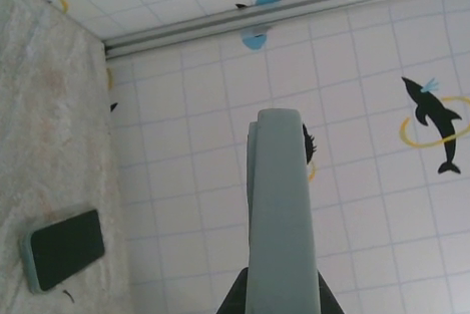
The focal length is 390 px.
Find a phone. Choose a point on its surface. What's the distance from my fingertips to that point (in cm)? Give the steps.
Where the fingertips would meet: pixel (279, 287), depth ≈ 9.6 cm
Phone: pixel (59, 250), depth ≈ 47.1 cm
Ahead = object depth - fingertip depth = 47.1 - 9.6 = 37.5 cm
Right of the fingertips ≈ -26.0 cm
Down from the fingertips ≈ 8.5 cm
Total distance = √(ahead² + right² + down²) = √(37.5² + (-26.0)² + 8.5²) = 46.4 cm
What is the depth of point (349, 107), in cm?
70.5
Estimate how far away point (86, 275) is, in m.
0.54
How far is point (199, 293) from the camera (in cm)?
70.4
